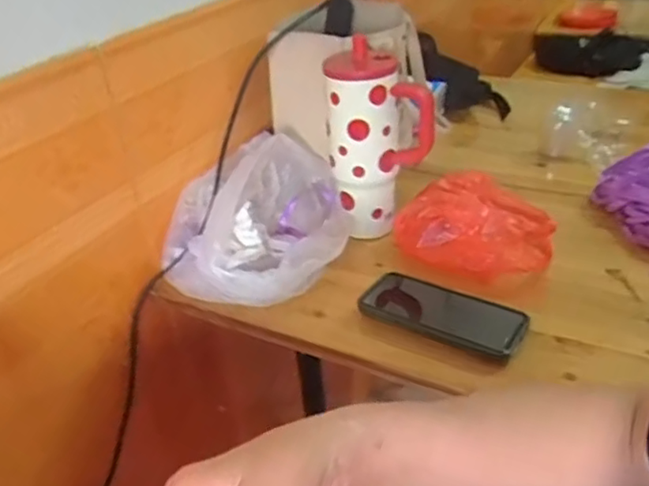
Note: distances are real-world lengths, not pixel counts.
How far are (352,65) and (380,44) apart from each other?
0.095 metres

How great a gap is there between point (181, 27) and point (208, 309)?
32.1 cm

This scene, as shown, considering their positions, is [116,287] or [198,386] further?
[198,386]

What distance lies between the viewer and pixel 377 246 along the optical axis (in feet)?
2.516

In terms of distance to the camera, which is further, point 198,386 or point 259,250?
point 198,386

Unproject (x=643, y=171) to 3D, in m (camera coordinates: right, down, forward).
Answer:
(0.398, -0.089, 0.778)

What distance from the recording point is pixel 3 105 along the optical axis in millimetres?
531

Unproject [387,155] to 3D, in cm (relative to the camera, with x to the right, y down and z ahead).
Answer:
(7.3, -10.2, 72.3)

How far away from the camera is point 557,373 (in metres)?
0.571

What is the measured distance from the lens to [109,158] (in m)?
0.674

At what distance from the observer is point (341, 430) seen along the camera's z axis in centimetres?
34.6

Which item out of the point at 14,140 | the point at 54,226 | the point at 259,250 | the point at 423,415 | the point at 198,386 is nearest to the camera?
the point at 423,415

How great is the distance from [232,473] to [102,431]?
469 mm

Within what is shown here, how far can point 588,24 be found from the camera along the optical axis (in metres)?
2.309

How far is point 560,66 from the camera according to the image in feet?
6.121

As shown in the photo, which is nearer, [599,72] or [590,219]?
[590,219]

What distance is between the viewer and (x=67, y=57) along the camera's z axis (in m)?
0.577

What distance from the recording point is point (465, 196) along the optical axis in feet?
2.445

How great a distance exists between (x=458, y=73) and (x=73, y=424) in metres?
0.850

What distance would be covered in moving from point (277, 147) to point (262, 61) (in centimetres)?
12.8

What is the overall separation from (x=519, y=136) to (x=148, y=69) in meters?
0.595

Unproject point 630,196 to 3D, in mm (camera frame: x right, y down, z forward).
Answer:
(373, -57, 759)

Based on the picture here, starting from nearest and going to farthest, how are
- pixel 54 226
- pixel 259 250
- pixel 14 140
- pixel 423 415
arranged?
pixel 423 415, pixel 14 140, pixel 54 226, pixel 259 250
